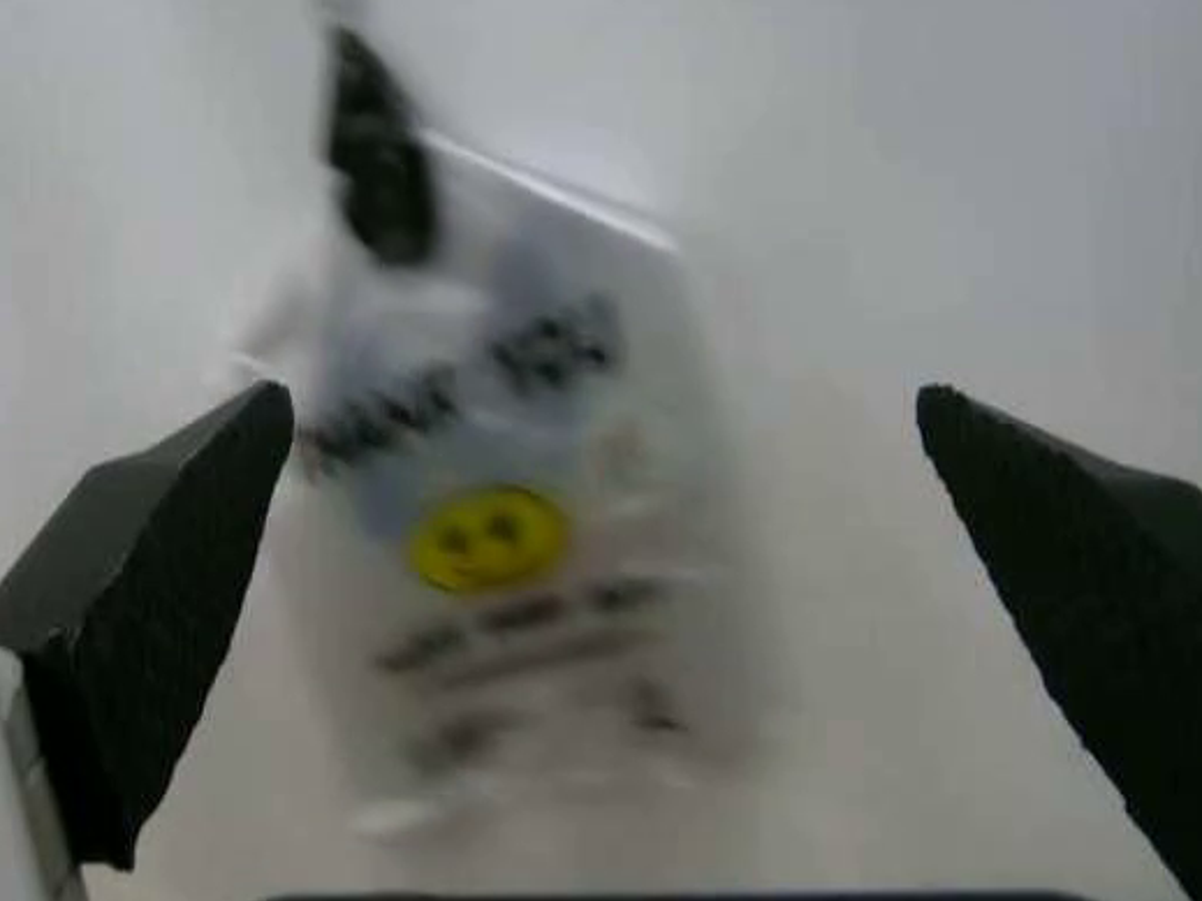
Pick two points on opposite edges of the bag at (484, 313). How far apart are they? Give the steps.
Real size ≈ 31.0 cm
Endpoints: (237, 360), (683, 277)
Apparent size = √((683 − 237)² + (360 − 277)²) = 454 px
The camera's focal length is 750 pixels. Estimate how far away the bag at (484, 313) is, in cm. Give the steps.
Depth = focal length × real size ÷ apparent size = 750 × 31.0 ÷ 454 = 51.2 cm
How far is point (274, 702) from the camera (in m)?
0.623
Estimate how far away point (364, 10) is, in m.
0.476
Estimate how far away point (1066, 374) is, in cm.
42.3
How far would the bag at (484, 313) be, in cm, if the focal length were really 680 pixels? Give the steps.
Depth = focal length × real size ÷ apparent size = 680 × 31.0 ÷ 454 = 46.4 cm
